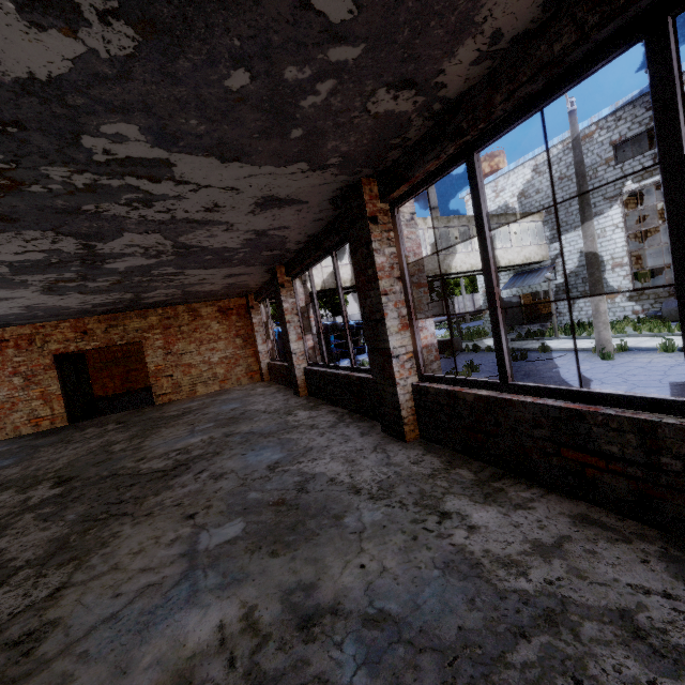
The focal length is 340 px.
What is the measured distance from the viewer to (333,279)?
16078 mm

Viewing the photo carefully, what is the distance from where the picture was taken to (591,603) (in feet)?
5.54

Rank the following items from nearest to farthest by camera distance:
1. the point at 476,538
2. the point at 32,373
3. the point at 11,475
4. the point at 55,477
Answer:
the point at 476,538
the point at 55,477
the point at 11,475
the point at 32,373

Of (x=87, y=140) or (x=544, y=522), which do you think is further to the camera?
(x=87, y=140)

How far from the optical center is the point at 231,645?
1.81m

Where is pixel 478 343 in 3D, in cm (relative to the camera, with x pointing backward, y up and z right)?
(-2206, -3, 879)

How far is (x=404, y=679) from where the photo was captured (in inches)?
58.8

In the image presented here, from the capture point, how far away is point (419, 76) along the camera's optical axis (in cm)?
244

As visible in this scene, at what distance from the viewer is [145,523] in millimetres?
3322

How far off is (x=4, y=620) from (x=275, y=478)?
7.15 ft

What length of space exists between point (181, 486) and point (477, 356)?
15357mm

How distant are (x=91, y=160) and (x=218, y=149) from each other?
984mm

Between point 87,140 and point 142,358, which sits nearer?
point 87,140

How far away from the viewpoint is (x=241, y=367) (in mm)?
12680

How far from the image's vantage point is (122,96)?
7.01ft

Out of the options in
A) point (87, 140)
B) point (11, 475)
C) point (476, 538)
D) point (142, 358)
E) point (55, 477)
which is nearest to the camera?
point (476, 538)

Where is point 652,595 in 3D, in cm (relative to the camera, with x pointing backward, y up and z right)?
(-167, -123, 151)

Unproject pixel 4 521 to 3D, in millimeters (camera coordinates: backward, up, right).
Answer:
(-3980, -2084, -3924)

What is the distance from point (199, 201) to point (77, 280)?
4.11 meters

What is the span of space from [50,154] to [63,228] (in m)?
1.68

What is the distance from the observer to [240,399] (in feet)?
31.1

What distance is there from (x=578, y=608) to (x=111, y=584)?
2982 mm

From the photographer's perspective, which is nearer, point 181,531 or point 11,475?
point 181,531
